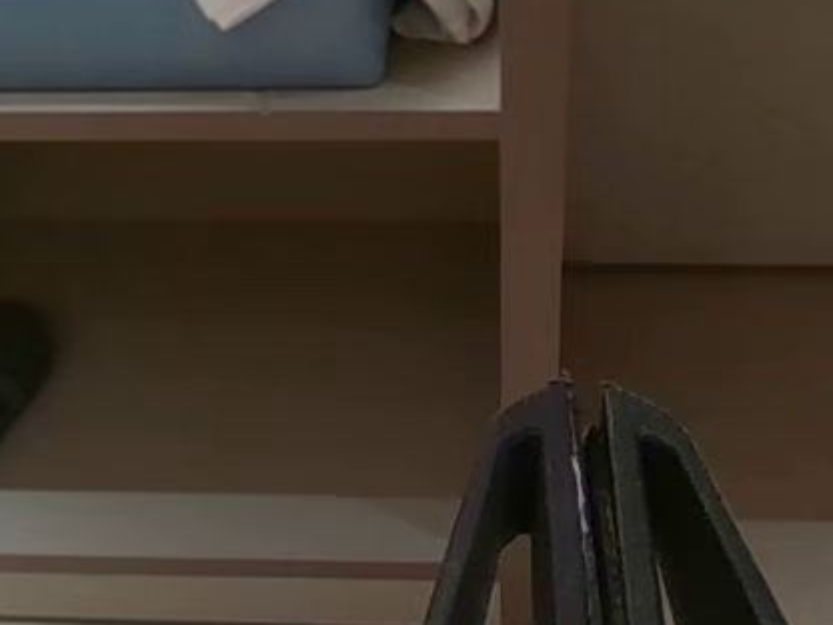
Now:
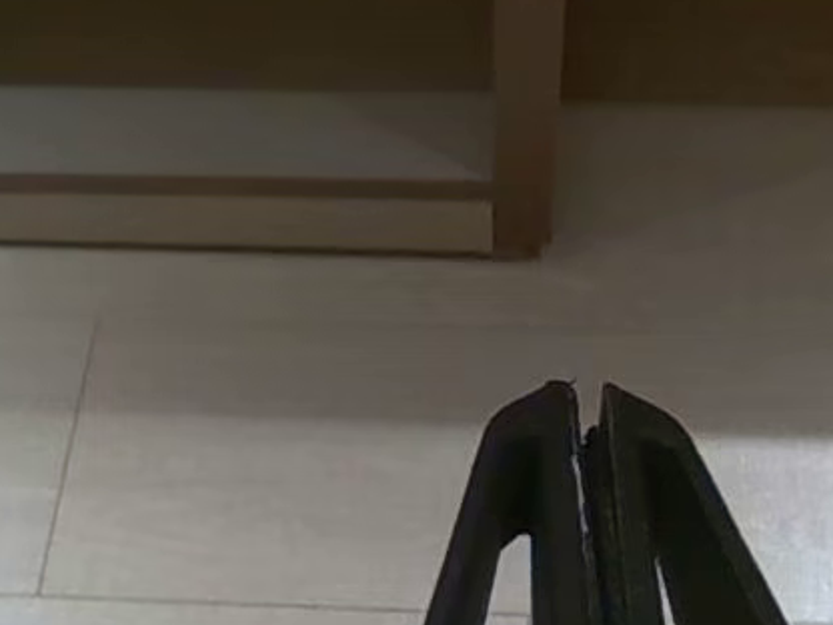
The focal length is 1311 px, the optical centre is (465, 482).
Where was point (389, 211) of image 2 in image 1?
[412, 591]
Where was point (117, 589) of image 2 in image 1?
out of view
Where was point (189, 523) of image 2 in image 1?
out of view
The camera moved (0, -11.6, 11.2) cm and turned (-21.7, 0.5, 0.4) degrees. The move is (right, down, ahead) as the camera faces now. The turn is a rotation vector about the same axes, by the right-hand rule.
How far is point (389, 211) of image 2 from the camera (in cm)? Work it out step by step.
In image 1: (412, 591)
Lens distortion: small
With the camera's turn undone = (412, 591) rotated by (21.7, -0.5, -0.4) degrees = (397, 83)
Parallax in y = 83 − 211 = -128 px
Pixels from centre = 83 − 482 = -399 px
Depth = (focal length × move down − pixels from centre × move ahead) / parallax = (1311 × (-11.6) − (-399) × 11.2) / (-128) = (-15207.6 − (-4468.8)) / (-128) = -10738.8 / (-128) = 83.9 cm
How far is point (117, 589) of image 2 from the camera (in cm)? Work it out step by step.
In image 1: out of view, so can't triangulate
Estimated depth ≈ 77.3 cm
